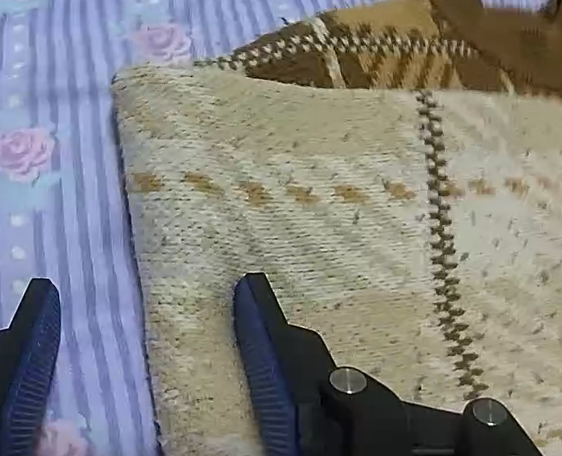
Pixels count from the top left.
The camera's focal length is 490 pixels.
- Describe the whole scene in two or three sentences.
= A cream and tan knitted textile with dark brown zigzag stitching lies on a lavender striped cloth printed with pink roses. A darker brown patterned part of knitwear shows at the top. Two black gripper fingers with ridged blue inner pads reach in from the bottom, one on each side of the textile's left edge.
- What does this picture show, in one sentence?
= A gripper with two dark fingers is positioned at the edge of a folded beige and brown knitted item lying on a striped, floral cloth.
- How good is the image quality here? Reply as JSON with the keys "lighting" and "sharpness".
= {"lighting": "even, moderately bright", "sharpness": "slightly soft"}
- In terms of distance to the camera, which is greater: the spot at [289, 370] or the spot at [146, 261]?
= spot at [146, 261]
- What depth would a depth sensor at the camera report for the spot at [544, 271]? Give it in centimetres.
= 13.1
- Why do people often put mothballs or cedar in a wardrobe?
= To keep moths away from clothes
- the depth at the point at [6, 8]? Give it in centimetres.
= 15.7
